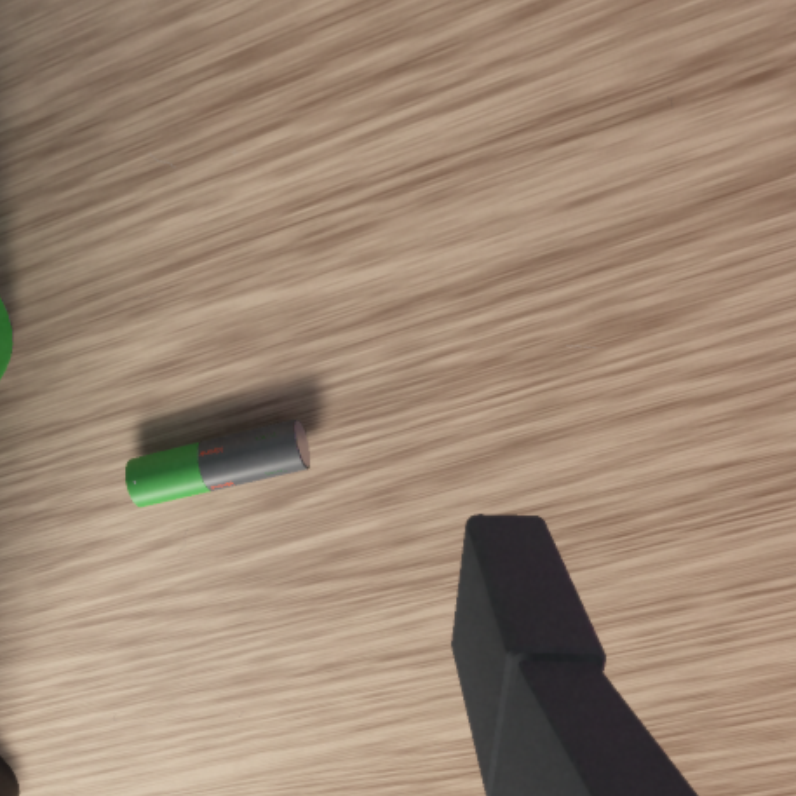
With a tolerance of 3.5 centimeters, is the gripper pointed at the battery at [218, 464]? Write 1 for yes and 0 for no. 0
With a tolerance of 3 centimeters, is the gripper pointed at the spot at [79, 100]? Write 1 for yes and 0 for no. 0
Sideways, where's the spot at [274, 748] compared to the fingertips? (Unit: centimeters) Right by 1.3 centimeters
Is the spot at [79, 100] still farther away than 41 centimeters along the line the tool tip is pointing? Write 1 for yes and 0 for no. 0
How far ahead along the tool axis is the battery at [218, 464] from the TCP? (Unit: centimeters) Around 17.8 centimeters
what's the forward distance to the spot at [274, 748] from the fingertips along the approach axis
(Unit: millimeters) Around 221 millimeters
